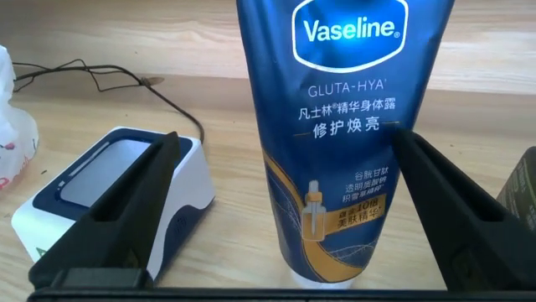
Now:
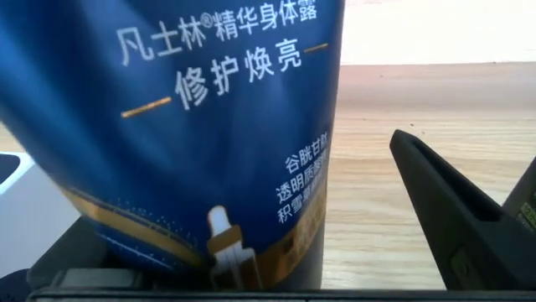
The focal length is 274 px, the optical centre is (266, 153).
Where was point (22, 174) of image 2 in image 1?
[197, 149]
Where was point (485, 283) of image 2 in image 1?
on the gripper
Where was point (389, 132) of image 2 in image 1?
hidden
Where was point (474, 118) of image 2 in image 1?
[509, 145]
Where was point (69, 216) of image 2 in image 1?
[209, 179]
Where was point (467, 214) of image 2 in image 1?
on the gripper
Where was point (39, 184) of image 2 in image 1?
[201, 156]
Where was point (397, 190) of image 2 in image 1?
hidden
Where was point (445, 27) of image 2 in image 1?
[494, 62]
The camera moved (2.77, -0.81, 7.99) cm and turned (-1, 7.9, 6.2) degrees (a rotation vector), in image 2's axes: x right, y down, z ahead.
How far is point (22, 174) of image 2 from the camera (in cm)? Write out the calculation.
Same point in image 1: (197, 149)
Lens distortion: small
With the camera's turn undone = (197, 149) rotated by (1, -7.9, -6.2) degrees = (155, 154)
Shift in x = 155 - 22 = 133 px
Pixels from centre = 155 - 266 = -111 px
Depth = (focal length * move right - pixels from centre * move ahead) / shift = (274 * 2.77 - (-111) * 7.99) / 133 = (758.98 - (-886.89)) / 133 = 1645.87 / 133 = 12.4 cm
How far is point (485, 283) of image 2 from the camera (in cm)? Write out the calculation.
Same point in image 1: it moves with the camera, so can't triangulate
Depth by eye ≈ 7.0 cm
